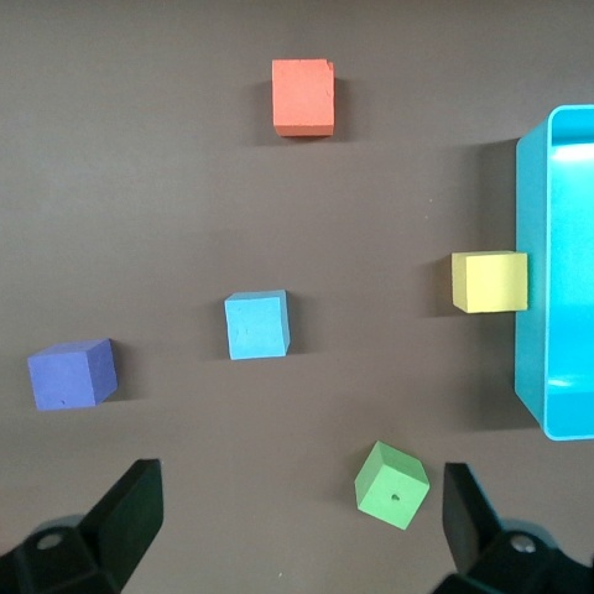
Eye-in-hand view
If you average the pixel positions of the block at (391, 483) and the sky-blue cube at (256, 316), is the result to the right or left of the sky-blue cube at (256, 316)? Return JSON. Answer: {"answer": "right"}
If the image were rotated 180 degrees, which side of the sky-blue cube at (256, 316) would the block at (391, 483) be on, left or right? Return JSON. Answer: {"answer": "left"}
